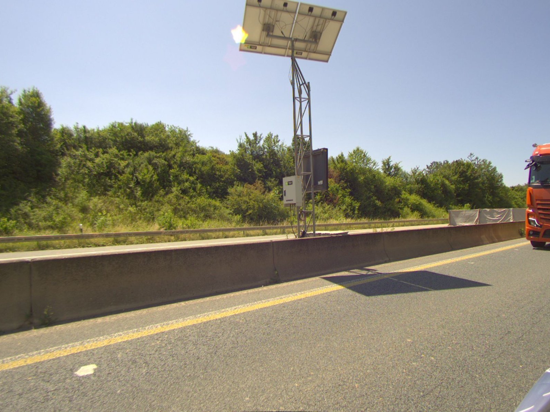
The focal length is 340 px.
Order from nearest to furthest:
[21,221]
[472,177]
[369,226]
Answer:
[21,221] → [369,226] → [472,177]

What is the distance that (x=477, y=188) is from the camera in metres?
72.9

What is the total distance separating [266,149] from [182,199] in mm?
16501

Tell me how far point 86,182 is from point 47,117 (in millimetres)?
7191

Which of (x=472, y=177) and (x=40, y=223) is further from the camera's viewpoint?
(x=472, y=177)

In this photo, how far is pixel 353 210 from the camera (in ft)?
147

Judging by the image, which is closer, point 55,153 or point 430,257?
point 430,257

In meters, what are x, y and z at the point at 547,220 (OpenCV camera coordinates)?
(9.47, 0.49, 11.62)

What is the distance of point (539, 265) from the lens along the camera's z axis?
8.40 metres

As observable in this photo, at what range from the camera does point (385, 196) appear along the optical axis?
172 feet

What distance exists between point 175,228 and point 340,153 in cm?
2948

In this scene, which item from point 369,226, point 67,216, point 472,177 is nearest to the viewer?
point 67,216

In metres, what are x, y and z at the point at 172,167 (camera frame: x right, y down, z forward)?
(-10.41, -3.83, 35.10)

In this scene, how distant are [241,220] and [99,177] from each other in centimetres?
1291

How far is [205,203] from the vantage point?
104ft

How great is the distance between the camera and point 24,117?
29814 millimetres

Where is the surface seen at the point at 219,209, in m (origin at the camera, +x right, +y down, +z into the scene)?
(-5.13, 0.35, 32.07)

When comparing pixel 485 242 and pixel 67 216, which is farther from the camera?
pixel 67 216

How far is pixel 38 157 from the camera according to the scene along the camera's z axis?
89.7ft

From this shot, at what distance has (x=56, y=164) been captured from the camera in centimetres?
2894

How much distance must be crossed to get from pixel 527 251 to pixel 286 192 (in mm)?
8348

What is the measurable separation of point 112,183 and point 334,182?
27.2 meters

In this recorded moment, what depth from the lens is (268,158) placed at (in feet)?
140
